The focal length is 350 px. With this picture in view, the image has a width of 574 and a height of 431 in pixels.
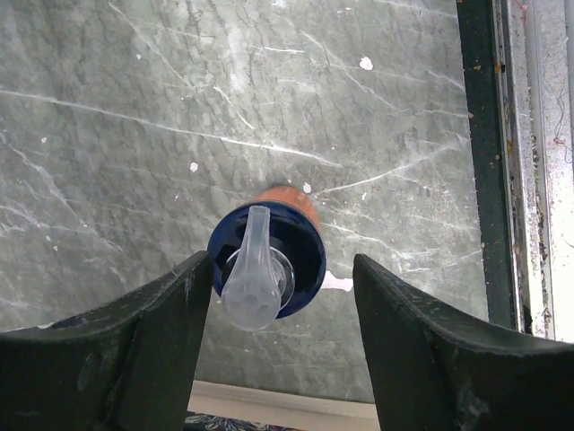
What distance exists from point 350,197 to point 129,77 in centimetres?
20.4

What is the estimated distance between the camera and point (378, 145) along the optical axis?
28.0cm

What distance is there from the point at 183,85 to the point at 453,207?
0.786 ft

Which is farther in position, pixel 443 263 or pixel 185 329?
pixel 443 263

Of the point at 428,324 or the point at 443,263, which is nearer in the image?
the point at 428,324

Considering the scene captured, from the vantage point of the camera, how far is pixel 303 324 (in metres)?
0.30

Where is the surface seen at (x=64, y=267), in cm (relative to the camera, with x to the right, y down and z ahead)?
(-19.7, 4.4, 30.9)

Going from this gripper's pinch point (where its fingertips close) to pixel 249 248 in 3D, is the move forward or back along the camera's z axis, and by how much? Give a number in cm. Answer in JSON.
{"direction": "back", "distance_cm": 3.5}

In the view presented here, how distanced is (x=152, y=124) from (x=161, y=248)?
0.10 metres

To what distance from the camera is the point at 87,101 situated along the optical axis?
28.8 cm

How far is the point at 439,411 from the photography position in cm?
6.9

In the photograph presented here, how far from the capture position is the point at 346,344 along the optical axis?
0.997ft

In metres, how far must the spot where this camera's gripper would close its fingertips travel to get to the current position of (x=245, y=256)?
0.04

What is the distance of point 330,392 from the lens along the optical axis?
0.31 meters

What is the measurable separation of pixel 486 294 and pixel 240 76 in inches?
10.70

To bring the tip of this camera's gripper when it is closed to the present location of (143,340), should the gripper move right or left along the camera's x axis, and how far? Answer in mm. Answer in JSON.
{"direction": "left", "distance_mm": 34}

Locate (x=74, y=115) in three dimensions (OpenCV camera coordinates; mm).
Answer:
(-176, -85, 290)

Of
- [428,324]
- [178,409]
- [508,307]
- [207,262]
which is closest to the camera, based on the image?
[428,324]

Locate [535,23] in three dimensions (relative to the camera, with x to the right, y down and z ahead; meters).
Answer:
(0.188, -0.146, 0.262)

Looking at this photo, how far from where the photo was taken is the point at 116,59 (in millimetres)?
282

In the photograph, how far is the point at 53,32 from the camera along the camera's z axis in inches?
11.11

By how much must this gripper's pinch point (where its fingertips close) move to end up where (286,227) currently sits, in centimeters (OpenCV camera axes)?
(-0.1, -1.4, 0.5)

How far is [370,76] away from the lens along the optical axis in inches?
10.75

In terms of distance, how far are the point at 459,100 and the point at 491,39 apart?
5.7cm

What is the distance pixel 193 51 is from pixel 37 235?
0.687ft

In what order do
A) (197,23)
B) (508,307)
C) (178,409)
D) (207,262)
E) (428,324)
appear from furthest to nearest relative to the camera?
1. (508,307)
2. (197,23)
3. (207,262)
4. (178,409)
5. (428,324)
